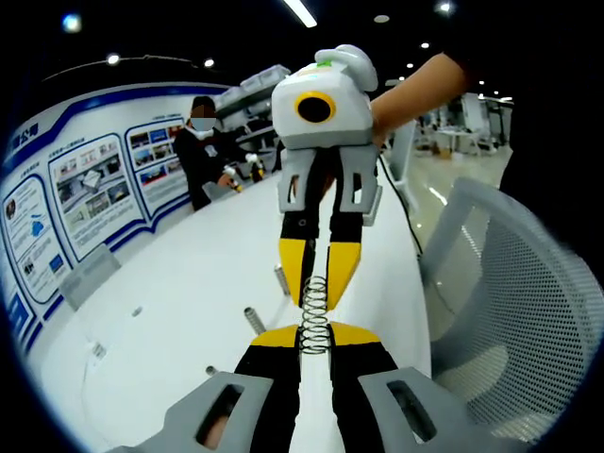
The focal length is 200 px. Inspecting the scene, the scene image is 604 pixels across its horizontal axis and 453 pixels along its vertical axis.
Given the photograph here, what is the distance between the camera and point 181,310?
0.334 metres

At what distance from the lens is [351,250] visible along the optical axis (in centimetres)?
12.7

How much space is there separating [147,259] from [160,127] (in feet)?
6.912

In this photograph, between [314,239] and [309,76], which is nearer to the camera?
[309,76]

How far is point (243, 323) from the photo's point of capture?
11.17 inches

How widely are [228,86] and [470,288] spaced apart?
412.6 centimetres

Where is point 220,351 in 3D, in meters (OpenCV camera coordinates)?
(-0.129, 0.178, 0.236)

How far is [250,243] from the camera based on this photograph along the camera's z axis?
0.544 m

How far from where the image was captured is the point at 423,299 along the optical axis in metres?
0.240

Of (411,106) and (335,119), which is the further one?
(411,106)

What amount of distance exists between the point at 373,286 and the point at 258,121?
8.084 feet

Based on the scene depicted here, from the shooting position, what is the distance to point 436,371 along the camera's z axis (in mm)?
176

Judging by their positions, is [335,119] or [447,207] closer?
[335,119]

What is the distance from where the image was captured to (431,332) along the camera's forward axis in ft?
0.707

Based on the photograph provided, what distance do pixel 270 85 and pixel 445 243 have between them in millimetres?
2432

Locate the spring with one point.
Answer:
(313, 306)

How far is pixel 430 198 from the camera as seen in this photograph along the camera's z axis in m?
2.350

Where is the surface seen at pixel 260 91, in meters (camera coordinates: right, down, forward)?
(-0.567, -1.701, 1.945)
